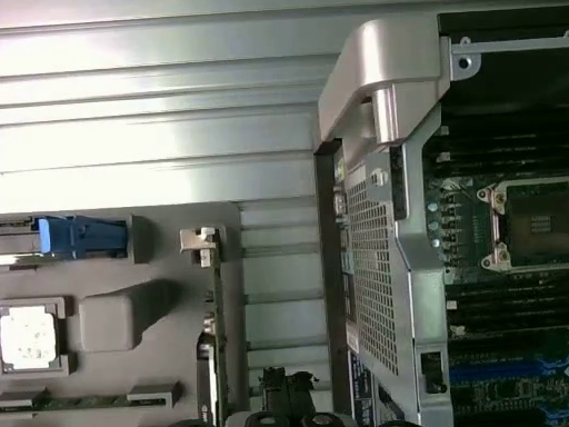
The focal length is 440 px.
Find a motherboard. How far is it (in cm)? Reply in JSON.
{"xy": [521, 192], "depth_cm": 35.5}
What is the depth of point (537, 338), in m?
0.358
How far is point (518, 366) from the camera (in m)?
0.358
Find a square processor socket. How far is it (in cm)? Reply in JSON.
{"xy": [541, 217], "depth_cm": 35.5}
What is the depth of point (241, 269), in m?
0.370
